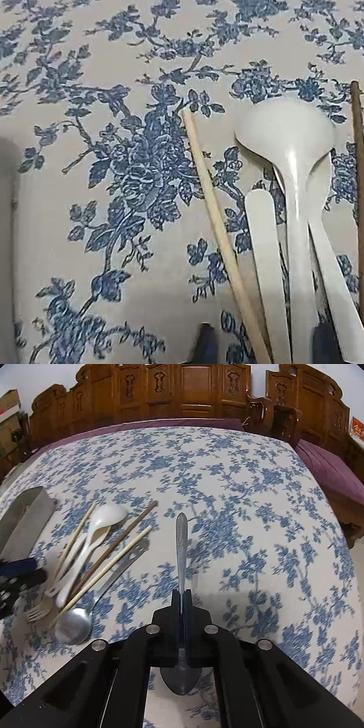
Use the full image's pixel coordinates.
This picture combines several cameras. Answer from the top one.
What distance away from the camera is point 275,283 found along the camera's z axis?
0.16m

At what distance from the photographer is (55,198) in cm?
20.4

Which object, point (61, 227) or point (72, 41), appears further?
point (72, 41)

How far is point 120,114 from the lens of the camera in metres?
0.24

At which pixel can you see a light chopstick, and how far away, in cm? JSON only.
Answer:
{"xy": [228, 249], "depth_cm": 16.9}

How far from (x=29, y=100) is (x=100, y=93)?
0.176 ft

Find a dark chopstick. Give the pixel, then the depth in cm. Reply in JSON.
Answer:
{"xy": [361, 198], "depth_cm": 18.6}

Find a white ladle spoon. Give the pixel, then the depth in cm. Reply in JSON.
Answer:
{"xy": [292, 146], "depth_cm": 18.9}

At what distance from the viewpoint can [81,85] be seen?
0.856 feet

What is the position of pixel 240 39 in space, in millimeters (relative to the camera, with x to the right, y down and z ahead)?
(39, -106, 280)

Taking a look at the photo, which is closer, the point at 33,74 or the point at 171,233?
the point at 171,233

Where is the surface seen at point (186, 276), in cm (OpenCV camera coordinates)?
(0.2, 4.1, 17.0)

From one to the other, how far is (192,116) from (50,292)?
0.12m

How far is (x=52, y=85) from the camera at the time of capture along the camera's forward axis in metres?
0.27

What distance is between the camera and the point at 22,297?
0.562 feet

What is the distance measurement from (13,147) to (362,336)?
8.49 inches

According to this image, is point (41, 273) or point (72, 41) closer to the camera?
point (41, 273)

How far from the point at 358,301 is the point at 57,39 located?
0.29 m

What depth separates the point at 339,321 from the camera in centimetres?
14.1

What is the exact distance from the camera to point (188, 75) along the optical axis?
0.838 ft
